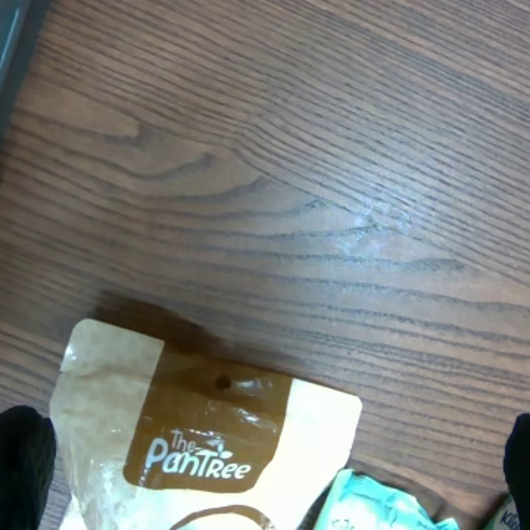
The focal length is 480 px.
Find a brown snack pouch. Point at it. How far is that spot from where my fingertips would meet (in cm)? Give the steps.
Where the fingertips would meet: pixel (269, 435), depth ≈ 9.5 cm
Brown snack pouch: pixel (205, 440), depth ≈ 22.7 cm
Ahead = object depth - fingertip depth = 22.7 - 9.5 = 13.2 cm
Right of the fingertips ≈ -3.2 cm
Down from the fingertips ≈ 5.0 cm
Straight-line distance = √(ahead² + right² + down²) = √(13.2² + (-3.2)² + 5.0²) = 14.5 cm
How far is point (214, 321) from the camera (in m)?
0.255
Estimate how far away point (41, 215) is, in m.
0.244
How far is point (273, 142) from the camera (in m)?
0.247
